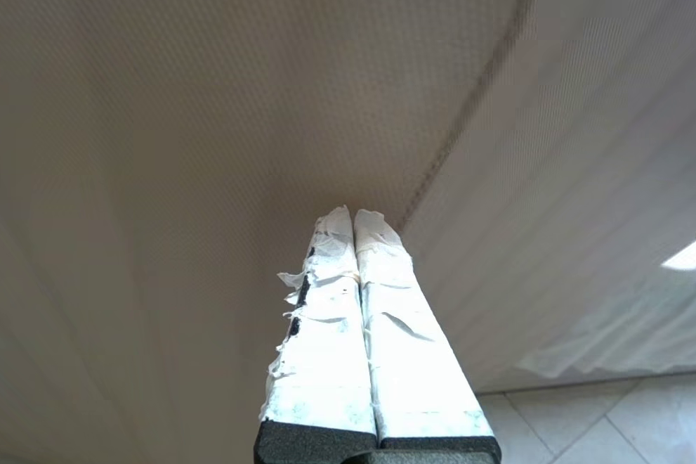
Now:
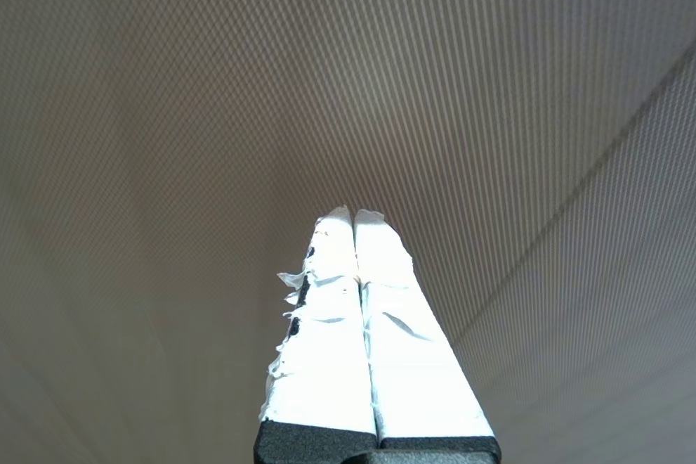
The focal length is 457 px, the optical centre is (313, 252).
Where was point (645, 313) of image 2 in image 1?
[489, 137]
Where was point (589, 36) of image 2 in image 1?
out of view
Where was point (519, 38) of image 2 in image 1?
out of view
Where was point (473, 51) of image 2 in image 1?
out of view
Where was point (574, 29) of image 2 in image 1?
out of view
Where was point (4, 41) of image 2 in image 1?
out of view
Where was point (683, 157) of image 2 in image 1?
out of view
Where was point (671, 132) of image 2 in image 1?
out of view
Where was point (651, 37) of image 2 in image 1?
out of view
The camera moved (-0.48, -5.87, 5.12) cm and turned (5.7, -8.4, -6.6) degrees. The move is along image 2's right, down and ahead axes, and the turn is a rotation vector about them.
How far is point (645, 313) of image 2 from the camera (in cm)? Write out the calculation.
In image 1: (489, 137)
Lens distortion: small
With the camera's turn undone = (489, 137) rotated by (-5.7, 8.4, 6.6) degrees = (577, 204)
Disparity in y = 204 - 313 = -109 px
Pixels from centre = 204 - 252 = -48 px
Depth = (focal length * move down - pixels from centre * move ahead) / disparity = (457 * (-5.87) - (-48) * 5.12) / (-109) = (-2682.59 - (-245.76)) / (-109) = -2436.83 / (-109) = 22.4 cm
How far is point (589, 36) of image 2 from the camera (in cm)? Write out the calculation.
In image 1: out of view, so can't triangulate
Estimated depth: about 11.9 cm
